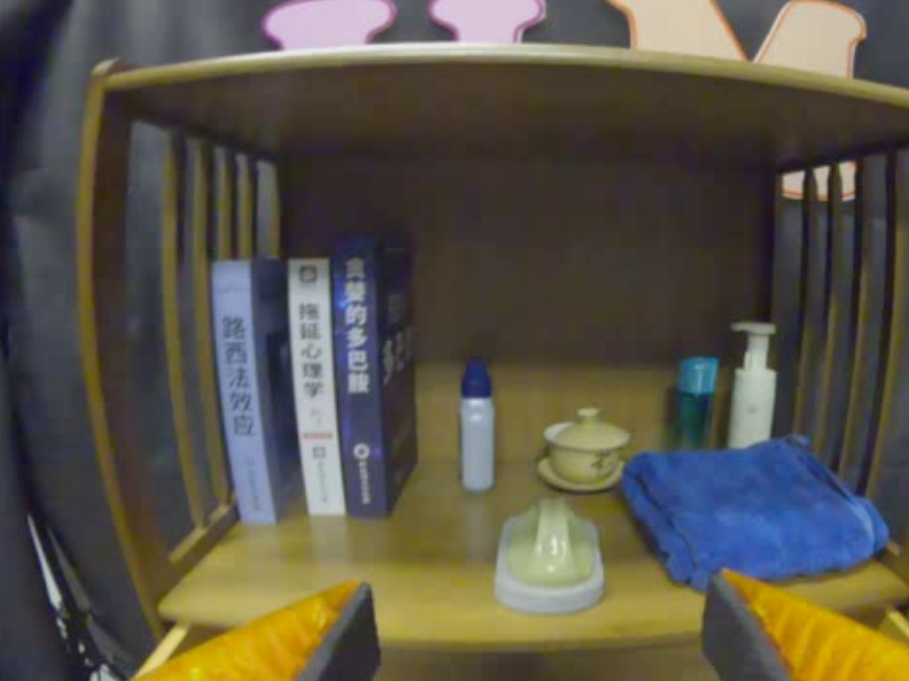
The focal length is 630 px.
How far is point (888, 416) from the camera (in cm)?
44.6
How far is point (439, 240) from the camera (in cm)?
65.3
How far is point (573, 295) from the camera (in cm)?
67.5
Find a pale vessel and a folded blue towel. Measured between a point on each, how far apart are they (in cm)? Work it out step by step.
Pale vessel: pixel (550, 558), depth ≈ 39.5 cm
Folded blue towel: pixel (751, 509), depth ≈ 43.9 cm
Gap across the image ≈ 15.1 cm
Depth gap = 43.9 - 39.5 = 4.4 cm
Straight-line distance = sqrt(gap across the image^2 + depth gap^2) = sqrt(15.1^2 + 4.4^2) = 15.7 cm
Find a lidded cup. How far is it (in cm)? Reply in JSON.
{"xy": [585, 445], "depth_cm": 57.6}
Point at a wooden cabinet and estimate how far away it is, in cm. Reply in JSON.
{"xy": [528, 113], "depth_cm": 42.0}
